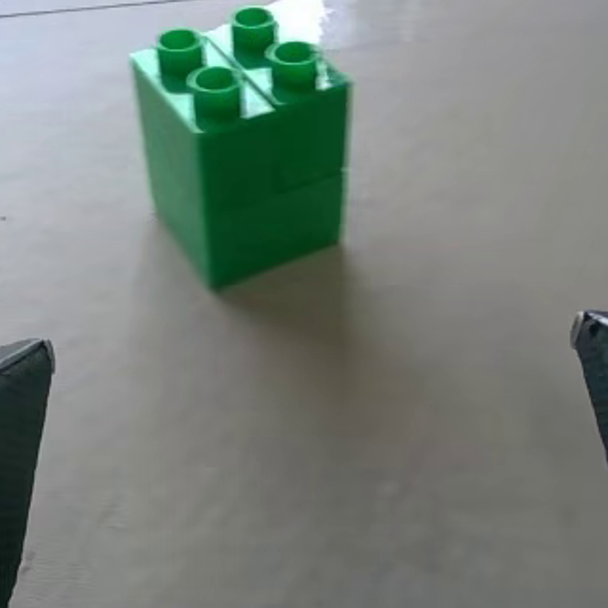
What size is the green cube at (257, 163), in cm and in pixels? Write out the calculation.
True span ~ 5.4 cm
Endpoints: (217, 29), (287, 260)
Span in the image = sqrt((287 - 217)**2 + (260 - 29)**2) = 241 px
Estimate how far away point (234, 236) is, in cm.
16.3
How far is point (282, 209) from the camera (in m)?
0.163
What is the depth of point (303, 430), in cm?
13.9
